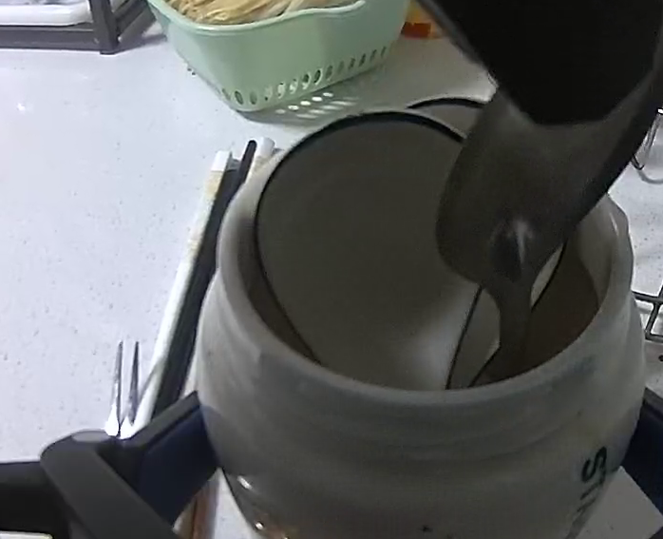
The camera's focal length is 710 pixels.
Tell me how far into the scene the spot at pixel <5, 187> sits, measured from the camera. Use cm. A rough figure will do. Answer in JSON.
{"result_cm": 33}
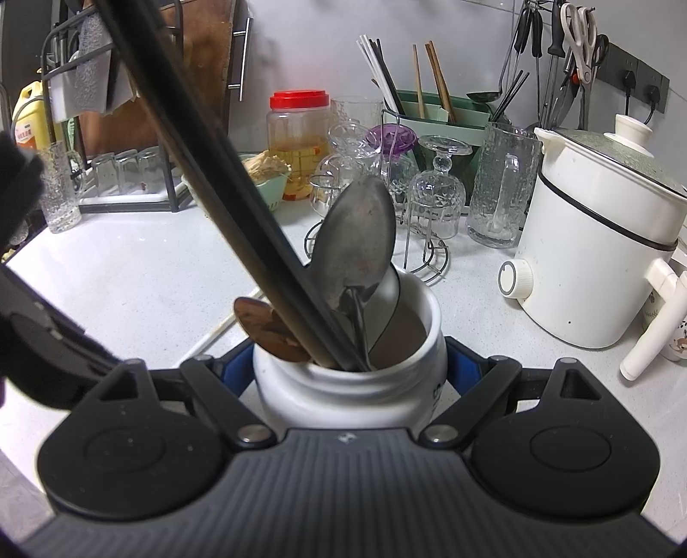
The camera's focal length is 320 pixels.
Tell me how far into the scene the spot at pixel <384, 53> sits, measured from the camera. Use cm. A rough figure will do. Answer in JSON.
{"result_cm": 43}
